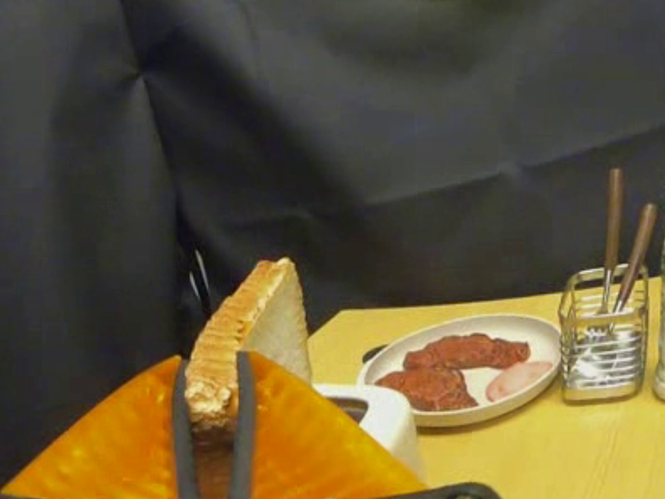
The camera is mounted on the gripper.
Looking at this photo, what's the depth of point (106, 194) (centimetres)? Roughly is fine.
82 cm
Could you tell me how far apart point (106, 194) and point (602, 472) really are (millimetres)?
798 mm
